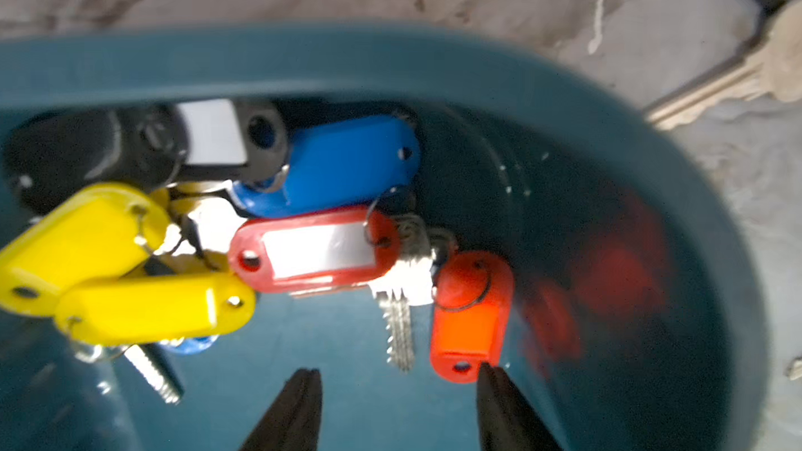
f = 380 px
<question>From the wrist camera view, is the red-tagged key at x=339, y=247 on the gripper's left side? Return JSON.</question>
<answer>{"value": true}</answer>
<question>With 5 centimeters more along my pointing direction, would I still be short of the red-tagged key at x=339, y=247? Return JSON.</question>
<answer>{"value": false}</answer>
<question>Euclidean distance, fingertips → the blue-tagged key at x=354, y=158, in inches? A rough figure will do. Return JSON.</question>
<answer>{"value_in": 2}</answer>
